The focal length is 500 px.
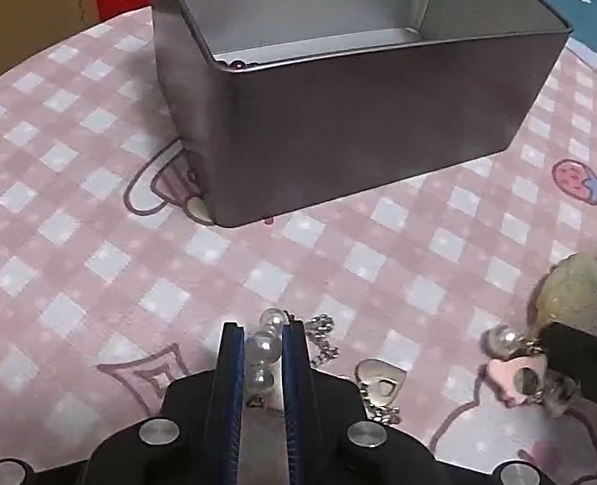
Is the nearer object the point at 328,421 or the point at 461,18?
the point at 328,421

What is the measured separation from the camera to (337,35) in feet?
0.79

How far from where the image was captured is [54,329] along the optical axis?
0.14 meters

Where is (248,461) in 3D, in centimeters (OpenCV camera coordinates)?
(-1.3, 6.2, 13.1)

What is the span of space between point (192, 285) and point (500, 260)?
0.11 m

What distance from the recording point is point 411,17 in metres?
0.25

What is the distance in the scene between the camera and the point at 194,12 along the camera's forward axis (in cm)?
19.3

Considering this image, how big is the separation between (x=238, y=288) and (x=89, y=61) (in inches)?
5.40

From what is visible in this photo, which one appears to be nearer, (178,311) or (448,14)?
(178,311)

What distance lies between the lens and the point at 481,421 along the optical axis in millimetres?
146

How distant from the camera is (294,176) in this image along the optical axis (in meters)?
0.16

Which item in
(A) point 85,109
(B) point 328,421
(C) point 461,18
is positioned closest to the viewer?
(B) point 328,421

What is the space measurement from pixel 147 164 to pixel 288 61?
0.09 meters

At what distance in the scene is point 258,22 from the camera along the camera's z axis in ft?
0.70

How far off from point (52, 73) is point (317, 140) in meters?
0.14

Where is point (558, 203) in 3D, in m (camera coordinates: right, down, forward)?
(0.117, -0.016, 0.201)

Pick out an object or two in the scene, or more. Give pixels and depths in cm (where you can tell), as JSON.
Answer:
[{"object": "pearl bracelet", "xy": [263, 358]}, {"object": "grey tin box", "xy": [346, 76], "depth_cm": 13.1}]

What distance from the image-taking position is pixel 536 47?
0.15 m
